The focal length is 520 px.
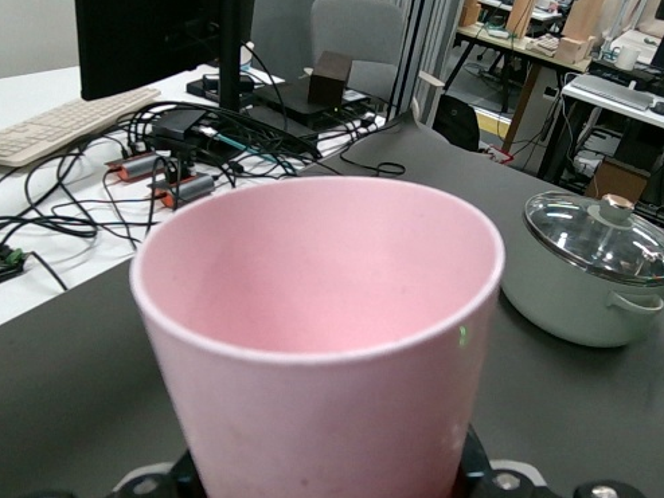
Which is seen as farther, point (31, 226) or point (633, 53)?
point (633, 53)

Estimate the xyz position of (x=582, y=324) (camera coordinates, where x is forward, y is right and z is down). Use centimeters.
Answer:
(69.5, 34.9, 10.5)

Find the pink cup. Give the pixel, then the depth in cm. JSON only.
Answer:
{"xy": [324, 375], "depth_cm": 7.4}

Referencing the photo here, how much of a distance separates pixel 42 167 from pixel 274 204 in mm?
945

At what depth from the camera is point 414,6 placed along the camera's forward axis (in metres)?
1.245

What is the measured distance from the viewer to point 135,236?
31.80 inches

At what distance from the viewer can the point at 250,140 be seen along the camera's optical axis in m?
1.037

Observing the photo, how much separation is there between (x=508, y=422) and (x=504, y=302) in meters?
0.235

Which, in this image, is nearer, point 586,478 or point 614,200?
point 586,478

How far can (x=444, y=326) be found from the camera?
3.06 inches

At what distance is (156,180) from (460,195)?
594mm

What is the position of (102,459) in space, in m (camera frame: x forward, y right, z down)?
(0.511, -0.218, 0.202)

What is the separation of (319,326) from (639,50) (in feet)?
9.075

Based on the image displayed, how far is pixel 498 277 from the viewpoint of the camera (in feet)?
0.308

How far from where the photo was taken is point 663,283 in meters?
0.658

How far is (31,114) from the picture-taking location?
1.090 metres

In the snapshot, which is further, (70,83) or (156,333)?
(70,83)

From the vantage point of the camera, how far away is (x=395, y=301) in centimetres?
13.8
